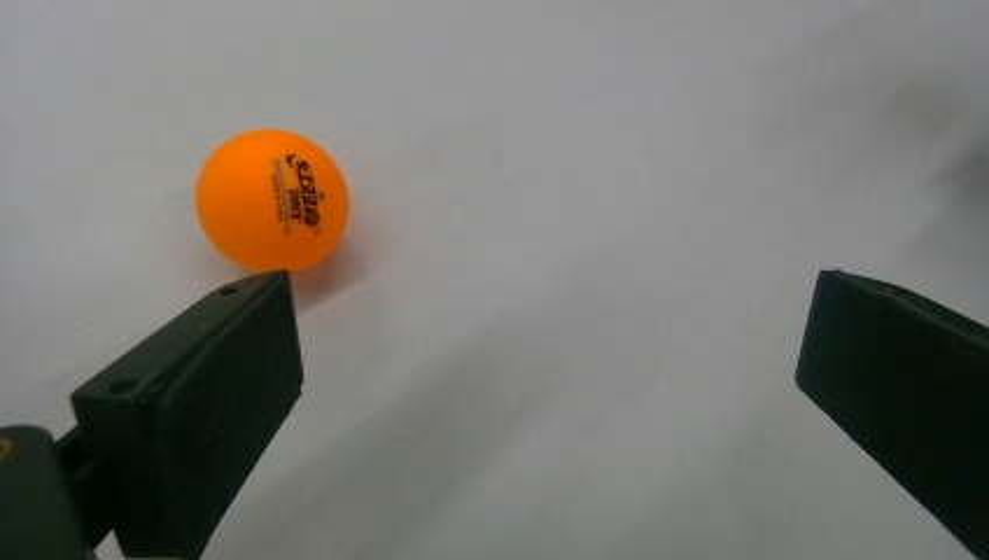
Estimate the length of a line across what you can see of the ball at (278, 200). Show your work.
True span ≈ 3.8 cm
Opposite edges: (197, 200), (348, 200)
Span in the image = 348 - 197 = 151 px
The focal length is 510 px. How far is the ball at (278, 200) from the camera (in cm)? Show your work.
Depth = focal length × true span / span in the image = 510 × 3.8 / 151 = 12.8 cm
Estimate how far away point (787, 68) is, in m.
0.245
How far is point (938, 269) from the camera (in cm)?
19.5
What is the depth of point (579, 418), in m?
0.146
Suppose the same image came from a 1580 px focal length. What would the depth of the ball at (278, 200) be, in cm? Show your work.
Depth = focal length × true span / span in the image = 1580 × 3.8 / 151 = 39.8 cm
